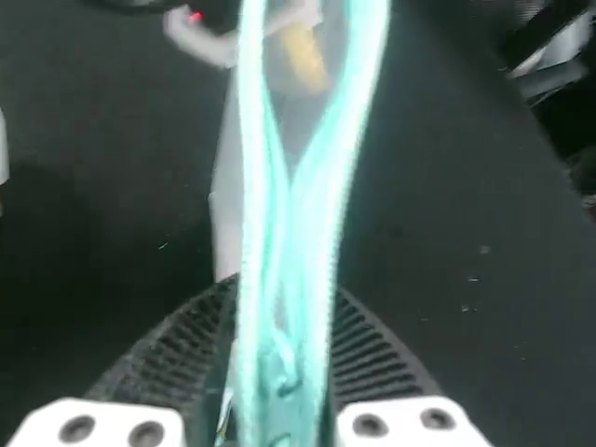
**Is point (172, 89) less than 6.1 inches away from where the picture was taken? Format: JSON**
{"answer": false}

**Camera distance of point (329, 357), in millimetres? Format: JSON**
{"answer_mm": 94}

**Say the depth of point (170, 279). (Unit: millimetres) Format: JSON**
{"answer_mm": 272}

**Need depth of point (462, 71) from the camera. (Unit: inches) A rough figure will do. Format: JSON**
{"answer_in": 18}

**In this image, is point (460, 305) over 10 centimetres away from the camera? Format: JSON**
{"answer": true}

